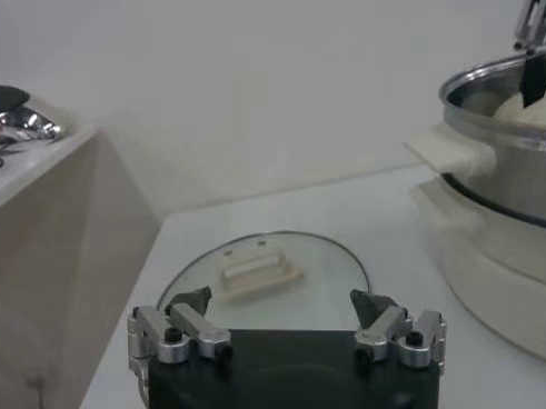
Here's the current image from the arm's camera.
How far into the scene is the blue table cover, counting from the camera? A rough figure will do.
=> I can't tell, because I don't see any blue table cover.
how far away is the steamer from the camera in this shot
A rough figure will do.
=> Approximately 25 cm.
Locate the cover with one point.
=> <267, 278>
